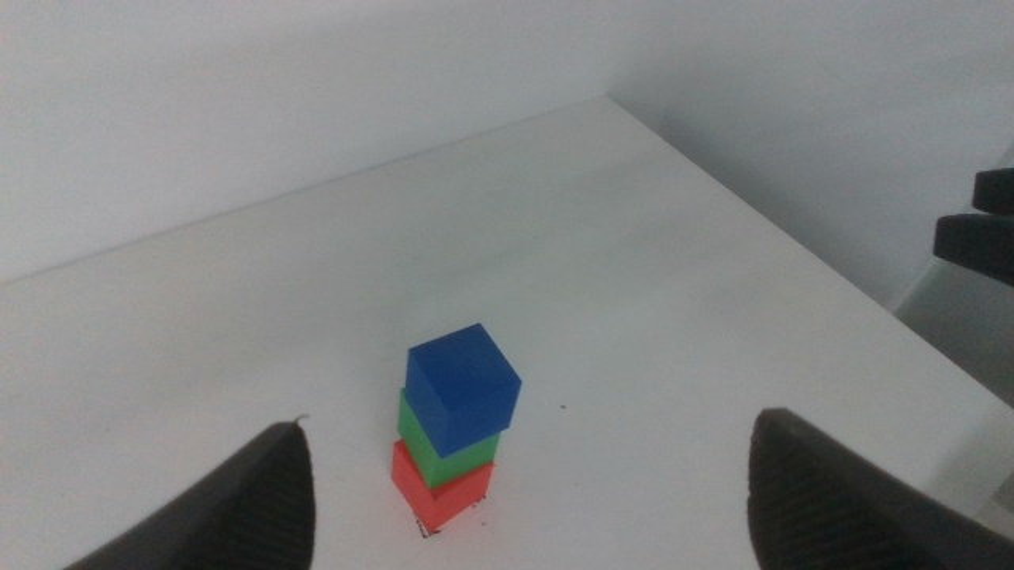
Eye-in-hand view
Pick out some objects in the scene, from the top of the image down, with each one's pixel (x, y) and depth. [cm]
1. blue cube: [461, 390]; 40.6 cm
2. green cube: [433, 469]; 43.8 cm
3. red cube: [433, 507]; 47.0 cm

